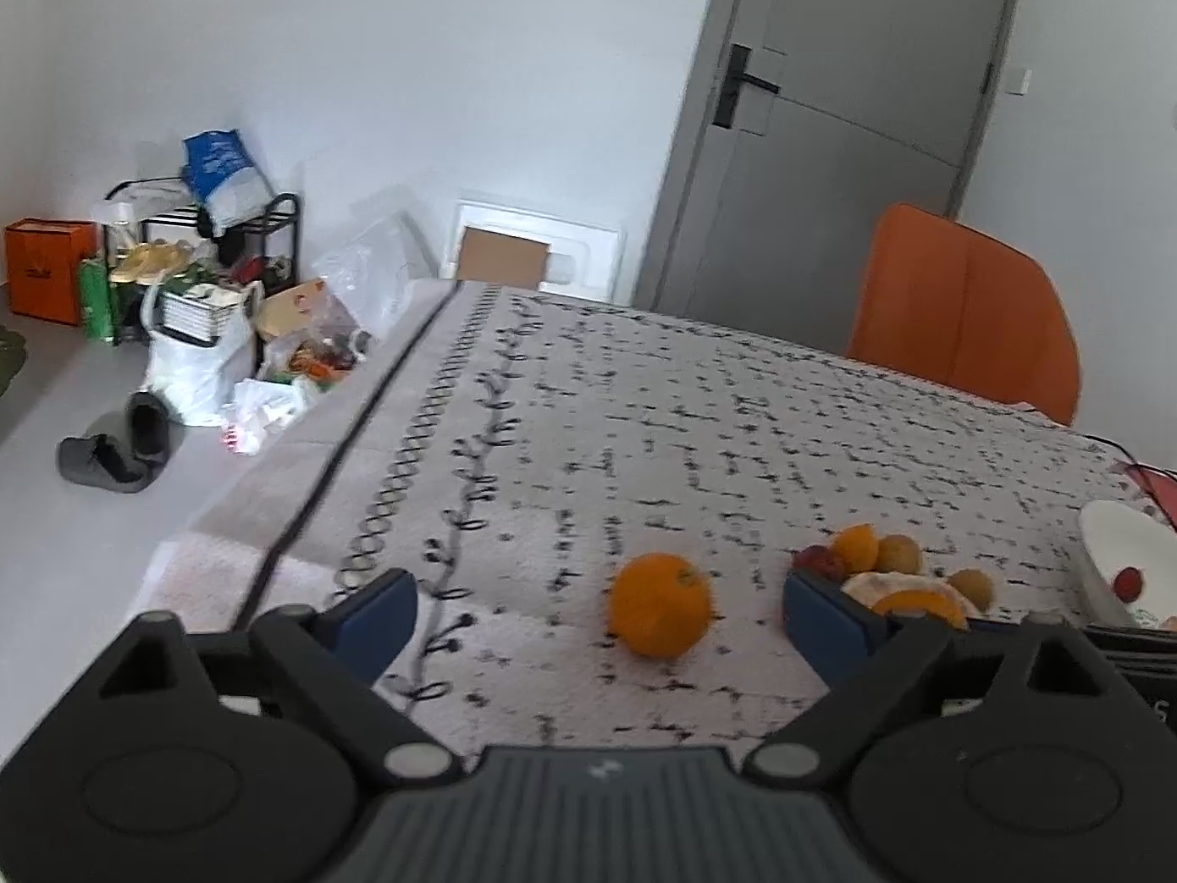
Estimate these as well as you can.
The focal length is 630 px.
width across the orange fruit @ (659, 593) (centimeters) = 3.7
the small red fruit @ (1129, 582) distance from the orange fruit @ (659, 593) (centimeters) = 34.0
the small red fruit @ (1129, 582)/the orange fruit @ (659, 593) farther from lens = small red fruit
